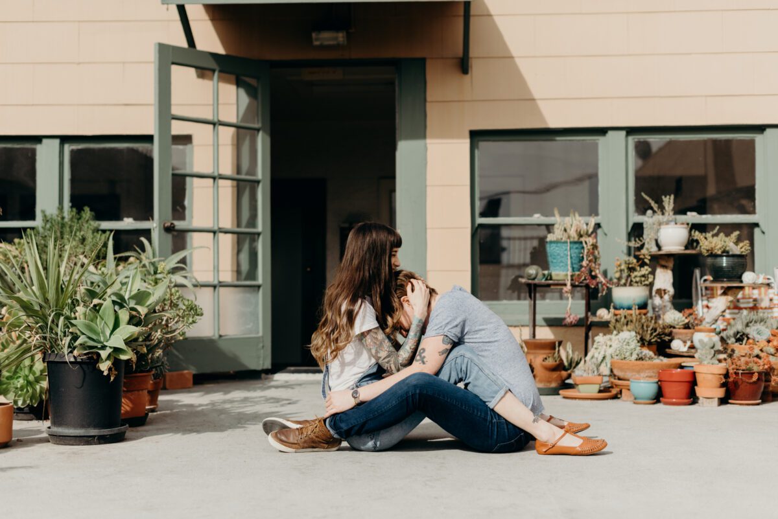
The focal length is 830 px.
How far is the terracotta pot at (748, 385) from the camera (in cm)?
477.0
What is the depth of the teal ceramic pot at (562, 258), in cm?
560.9
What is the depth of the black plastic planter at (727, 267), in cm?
555.9
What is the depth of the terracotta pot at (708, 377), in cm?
471.5
